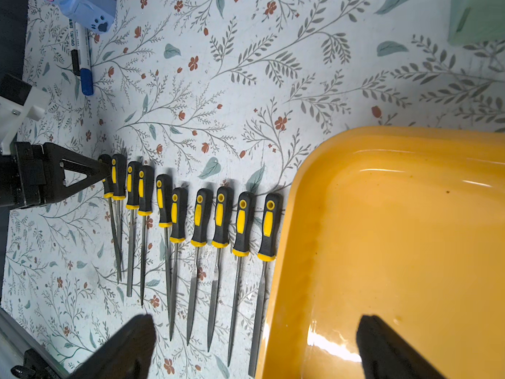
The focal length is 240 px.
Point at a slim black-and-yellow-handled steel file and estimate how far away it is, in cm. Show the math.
Position in the image: (204, 195)
Opposite edges: (186, 339), (204, 188)
Apparent size = √((204 − 186)² + (339 − 188)²) = 152 px
Real size ≈ 16.9 cm
Distance from the camera = focal length × real size / apparent size = 240 × 16.9 / 152 = 26.7 cm
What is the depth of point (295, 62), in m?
0.241
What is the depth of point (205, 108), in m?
0.293
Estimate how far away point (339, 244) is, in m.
0.211
